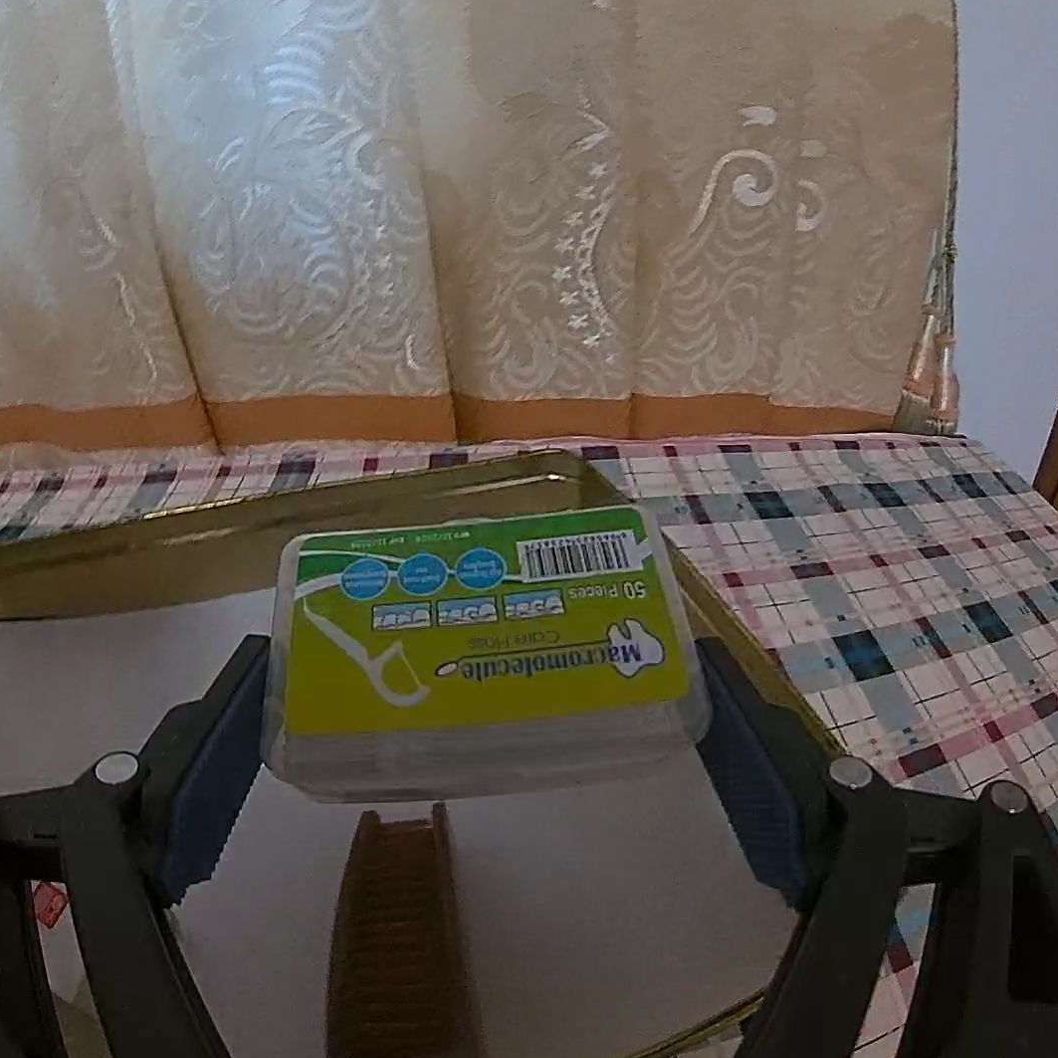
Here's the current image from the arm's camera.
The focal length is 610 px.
In the real world, how long is the green label?
=> 0.07m
